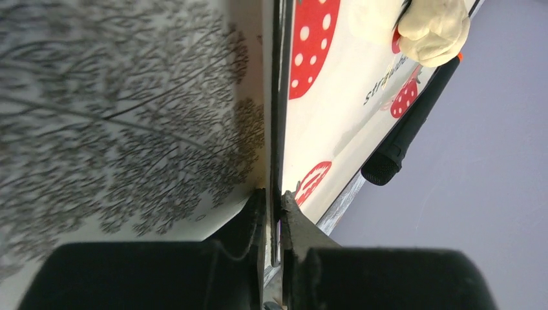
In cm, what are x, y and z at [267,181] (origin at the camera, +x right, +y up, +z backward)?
(-0.4, -1.1, -13.2)

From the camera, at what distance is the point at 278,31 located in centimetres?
8.3

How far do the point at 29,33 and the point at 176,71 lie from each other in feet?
0.093

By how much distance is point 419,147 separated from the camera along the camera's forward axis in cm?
60.1

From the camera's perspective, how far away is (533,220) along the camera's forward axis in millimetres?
521

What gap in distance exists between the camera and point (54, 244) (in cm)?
6.6

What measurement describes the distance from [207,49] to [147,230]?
0.200 feet

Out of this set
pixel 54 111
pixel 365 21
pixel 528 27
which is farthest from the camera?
pixel 528 27

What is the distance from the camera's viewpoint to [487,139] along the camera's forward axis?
55.0 centimetres

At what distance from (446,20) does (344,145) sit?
0.113 meters

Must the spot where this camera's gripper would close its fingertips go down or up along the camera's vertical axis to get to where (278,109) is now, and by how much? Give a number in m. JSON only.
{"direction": "up", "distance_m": 0.037}

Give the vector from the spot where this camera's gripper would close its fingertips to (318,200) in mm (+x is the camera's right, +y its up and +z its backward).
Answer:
(46, -25, -135)

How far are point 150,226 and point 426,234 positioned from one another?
25.34 inches

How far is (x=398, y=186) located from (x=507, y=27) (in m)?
0.373

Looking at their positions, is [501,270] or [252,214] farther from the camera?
[501,270]

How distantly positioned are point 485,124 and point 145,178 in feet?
2.173

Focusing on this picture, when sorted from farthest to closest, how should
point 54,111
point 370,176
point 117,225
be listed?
point 370,176 > point 117,225 > point 54,111

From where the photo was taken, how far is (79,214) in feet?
0.218

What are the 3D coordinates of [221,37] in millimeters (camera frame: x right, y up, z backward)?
(-14, 31, -71)

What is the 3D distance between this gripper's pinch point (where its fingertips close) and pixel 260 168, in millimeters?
21

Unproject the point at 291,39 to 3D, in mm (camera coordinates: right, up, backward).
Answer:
(5, 38, -89)

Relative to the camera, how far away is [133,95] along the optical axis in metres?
0.061

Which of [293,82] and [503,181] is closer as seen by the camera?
[293,82]

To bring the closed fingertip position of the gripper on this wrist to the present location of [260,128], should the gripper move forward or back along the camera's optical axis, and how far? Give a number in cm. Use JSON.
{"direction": "back", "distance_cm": 3.5}

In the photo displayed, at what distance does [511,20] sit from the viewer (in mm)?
531

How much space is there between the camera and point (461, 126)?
1.862ft

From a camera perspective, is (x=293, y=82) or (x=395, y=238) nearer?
(x=293, y=82)
